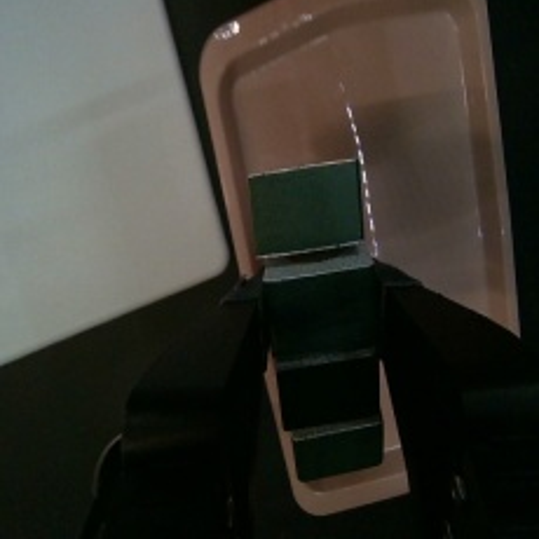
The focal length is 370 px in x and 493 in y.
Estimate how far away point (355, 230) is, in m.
0.12
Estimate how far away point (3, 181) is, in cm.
18.5
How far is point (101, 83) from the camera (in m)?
0.18
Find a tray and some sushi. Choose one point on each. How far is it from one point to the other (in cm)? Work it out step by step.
Tray: at (439, 104), depth: about 20.3 cm
Sushi: at (312, 214), depth: about 11.7 cm
Offset in the image plane: about 8.9 cm
Depth offset = 20.3 - 11.7 = 8.6 cm
Straight-line distance = sqrt(offset in the image plane^2 + depth offset^2) = sqrt(8.9^2 + 8.6^2) = 12.4 cm
